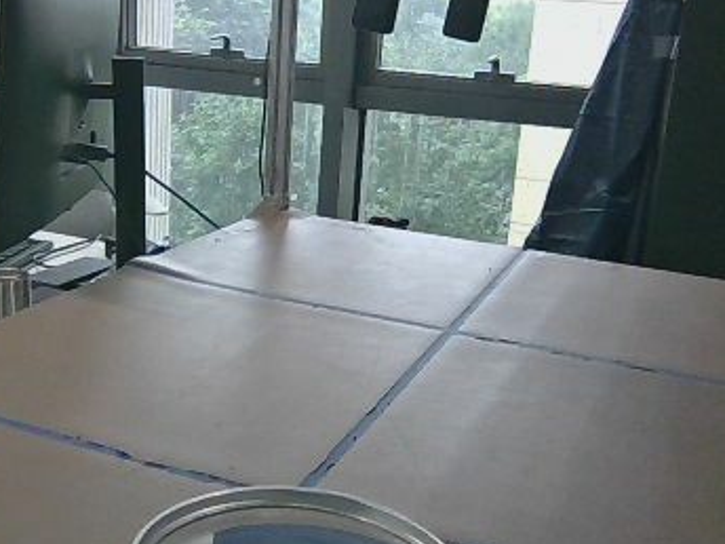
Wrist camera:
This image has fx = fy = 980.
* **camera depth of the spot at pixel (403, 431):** 30.8 inches.
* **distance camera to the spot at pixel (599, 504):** 27.4 inches.
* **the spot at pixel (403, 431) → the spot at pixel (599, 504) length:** 6.4 inches.
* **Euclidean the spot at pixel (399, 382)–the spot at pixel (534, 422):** 5.0 inches.
